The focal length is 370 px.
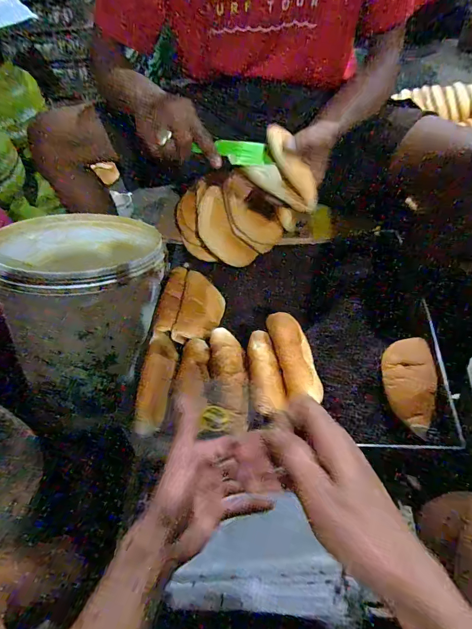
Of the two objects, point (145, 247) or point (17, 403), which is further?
point (145, 247)

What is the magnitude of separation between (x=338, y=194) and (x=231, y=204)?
0.648ft

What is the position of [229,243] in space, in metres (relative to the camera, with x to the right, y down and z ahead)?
(-0.013, -0.128, 0.676)

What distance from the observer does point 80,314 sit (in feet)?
1.84

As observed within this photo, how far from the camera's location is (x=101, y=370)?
61.9 cm

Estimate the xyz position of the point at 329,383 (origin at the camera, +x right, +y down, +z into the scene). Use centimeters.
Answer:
(16.8, 12.4, 67.2)

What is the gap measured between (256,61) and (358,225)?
338 millimetres

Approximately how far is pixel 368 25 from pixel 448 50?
159.6 cm

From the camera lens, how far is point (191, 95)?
710 millimetres

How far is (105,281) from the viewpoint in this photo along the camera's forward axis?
1.864ft

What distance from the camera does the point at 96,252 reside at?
0.81 meters

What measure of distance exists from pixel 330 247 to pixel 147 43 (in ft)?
1.60

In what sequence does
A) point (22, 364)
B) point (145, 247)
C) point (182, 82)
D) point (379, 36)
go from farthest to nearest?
1. point (145, 247)
2. point (182, 82)
3. point (379, 36)
4. point (22, 364)

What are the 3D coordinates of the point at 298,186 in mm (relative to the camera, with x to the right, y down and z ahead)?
(84, -172, 501)

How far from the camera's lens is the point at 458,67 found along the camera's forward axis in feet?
5.89

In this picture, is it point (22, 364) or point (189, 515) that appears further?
point (22, 364)

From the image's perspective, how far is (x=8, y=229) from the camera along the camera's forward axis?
627 mm

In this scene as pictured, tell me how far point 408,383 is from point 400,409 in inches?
1.53

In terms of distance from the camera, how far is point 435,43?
1.76 metres

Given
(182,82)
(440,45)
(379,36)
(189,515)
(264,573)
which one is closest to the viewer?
(189,515)

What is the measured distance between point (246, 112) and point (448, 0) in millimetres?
1662

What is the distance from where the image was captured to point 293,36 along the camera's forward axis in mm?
630

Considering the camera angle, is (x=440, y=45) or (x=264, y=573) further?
(x=440, y=45)
